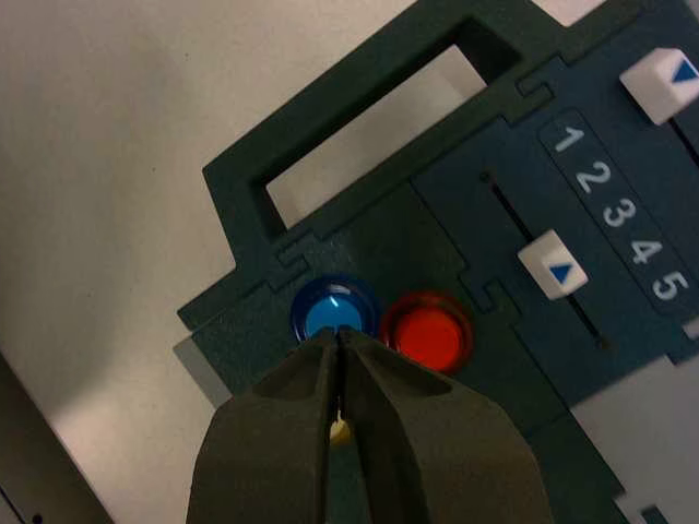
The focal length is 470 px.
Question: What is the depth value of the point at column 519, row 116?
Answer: 16.1cm

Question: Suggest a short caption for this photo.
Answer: Gripper over a board of buttons and sliders

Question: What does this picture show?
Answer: It shows a closed dark gripper over a dark panel board fitted with coloured buttons and white sliders.

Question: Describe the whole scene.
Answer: A dark board made of interlocking panels, with a handle-like frame along one edge, lies on a pale surface. It has a blue button and a red button side by side, and a panel with white sliders next to the numbers 1 to 5. The dark jaws of a gripper reach in from the bottom, partly covering the board and something yellow.

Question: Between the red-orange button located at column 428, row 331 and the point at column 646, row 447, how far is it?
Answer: 8.9cm

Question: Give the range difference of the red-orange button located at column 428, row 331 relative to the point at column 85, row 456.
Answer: -11.3cm

